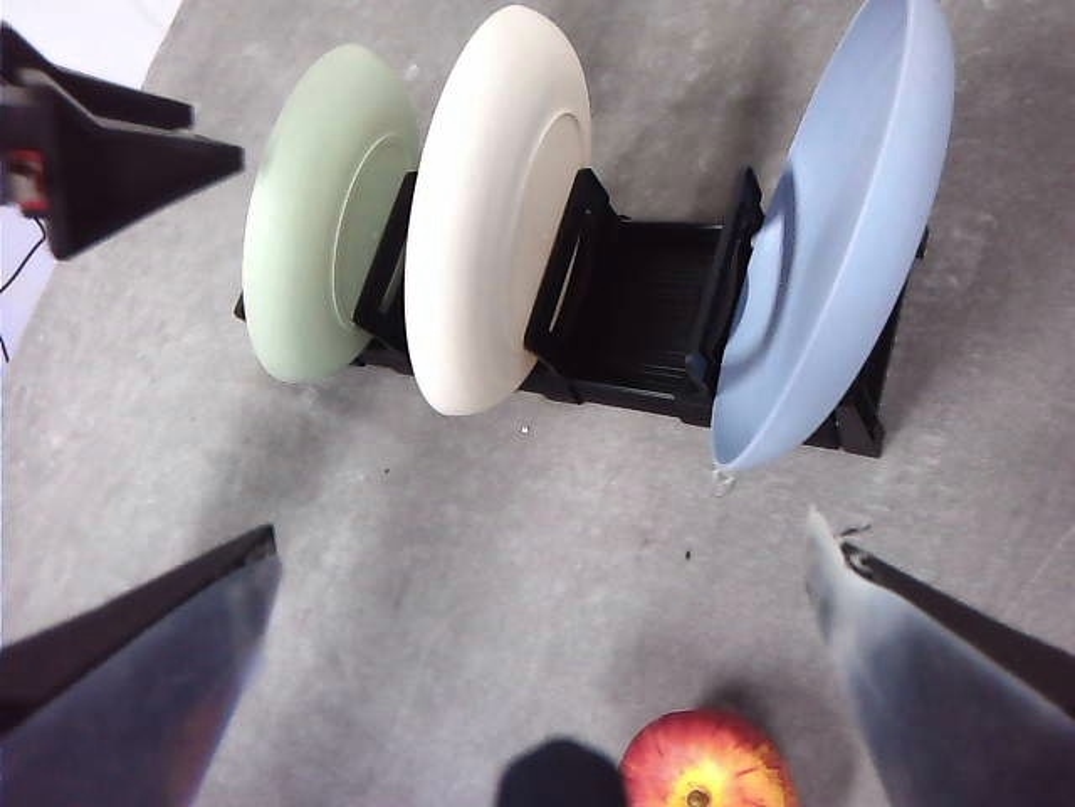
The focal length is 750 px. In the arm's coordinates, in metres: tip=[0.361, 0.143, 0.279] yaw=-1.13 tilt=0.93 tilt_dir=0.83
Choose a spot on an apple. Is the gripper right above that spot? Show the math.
Apple: at (706, 764)
Spot straight below the gripper: (805, 693)
Offset right in the image ~ -0.032 m
Offset up in the image ~ -0.030 m
Image right, in the arm's axes = (cos(yaw), sin(yaw)) = (cos(-1.13), sin(-1.13)) = (0.427, -0.904)
Image up, in the arm's axes = (-sin(yaw), cos(yaw)) = (0.904, 0.427)
Move = offset right * image right + offset up * image up = -0.032 * (0.427, -0.904) + (-0.030) * (0.904, 0.427) = (-0.041, 0.016) m
Target = tip + move = (0.361, 0.143) + (-0.041, 0.016) = (0.320, 0.159) m
Distance to move = sqrt((-0.041)**2 + 0.016**2) = 0.044 m
Lined up (within 0.02 m)? 0.044 >= 0.02, so no
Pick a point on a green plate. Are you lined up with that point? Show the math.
Green plate: at (318, 210)
Spot straight below the gripper: (805, 693)
Offset right in the image ~ -0.185 m
Offset up in the image ~ 0.222 m
Image right, in the arm's axes = (cos(yaw), sin(yaw)) = (cos(-1.13), sin(-1.13)) = (0.427, -0.904)
Image up, in the arm's axes = (-sin(yaw), cos(yaw)) = (0.904, 0.427)
Move = offset right * image right + offset up * image up = -0.185 * (0.427, -0.904) + 0.222 * (0.904, 0.427) = (0.122, 0.262) m
Target = tip + move = (0.361, 0.143) + (0.122, 0.262) = (0.483, 0.405) m
Distance to move = sqrt(0.122**2 + 0.262**2) = 0.289 m
Lined up (within 0.02 m)? 0.289 >= 0.02, so no
